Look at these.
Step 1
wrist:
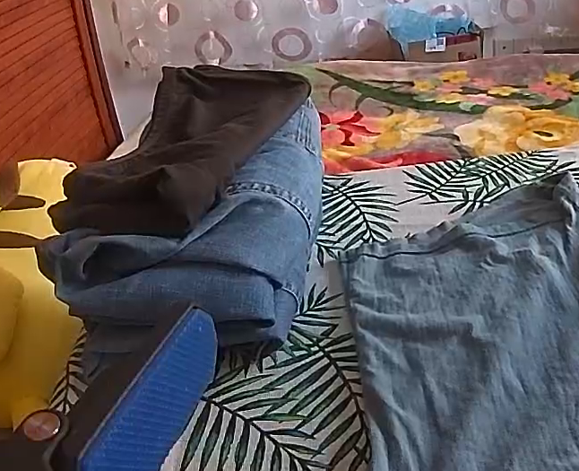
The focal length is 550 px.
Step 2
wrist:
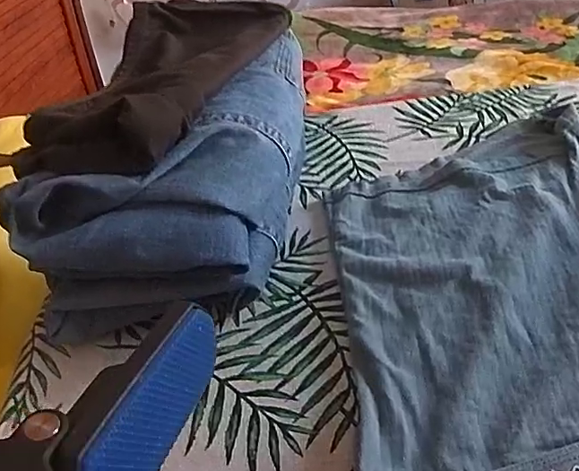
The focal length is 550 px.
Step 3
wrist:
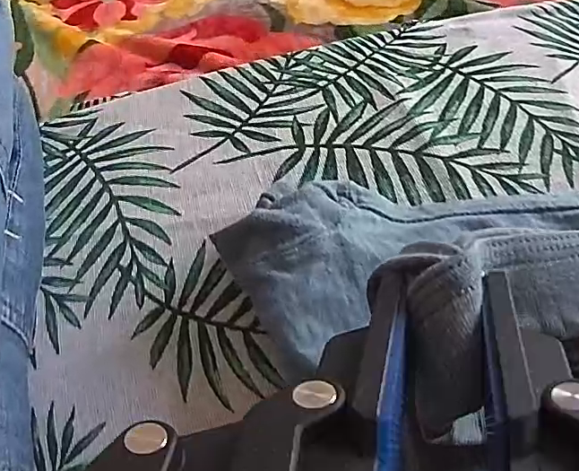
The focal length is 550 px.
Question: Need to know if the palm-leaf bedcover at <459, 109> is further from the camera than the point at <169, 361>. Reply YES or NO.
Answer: YES

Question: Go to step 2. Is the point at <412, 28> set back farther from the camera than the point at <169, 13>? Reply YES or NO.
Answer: YES

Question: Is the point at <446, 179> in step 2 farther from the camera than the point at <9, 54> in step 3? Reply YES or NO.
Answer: YES

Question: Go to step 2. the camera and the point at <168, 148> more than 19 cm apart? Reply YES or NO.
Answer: YES

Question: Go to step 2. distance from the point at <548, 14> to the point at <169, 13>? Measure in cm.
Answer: About 118.6 cm

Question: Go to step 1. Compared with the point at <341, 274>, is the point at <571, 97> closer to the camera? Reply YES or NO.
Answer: NO

